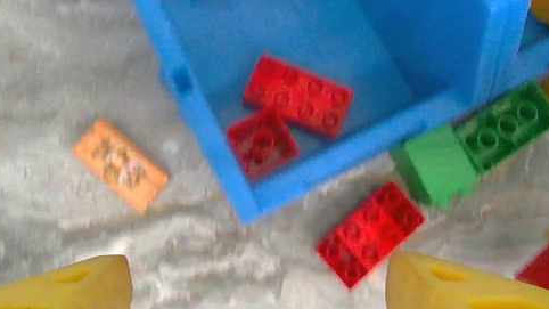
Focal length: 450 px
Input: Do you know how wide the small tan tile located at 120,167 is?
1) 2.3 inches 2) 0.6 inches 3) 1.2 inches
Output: 3) 1.2 inches
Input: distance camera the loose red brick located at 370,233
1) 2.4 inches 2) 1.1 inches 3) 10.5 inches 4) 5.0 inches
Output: 3) 10.5 inches
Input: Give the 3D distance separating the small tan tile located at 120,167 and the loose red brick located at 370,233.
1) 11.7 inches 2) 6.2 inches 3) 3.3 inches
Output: 2) 6.2 inches
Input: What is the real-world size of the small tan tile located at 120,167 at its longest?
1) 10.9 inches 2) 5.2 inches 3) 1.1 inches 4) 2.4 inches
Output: 4) 2.4 inches
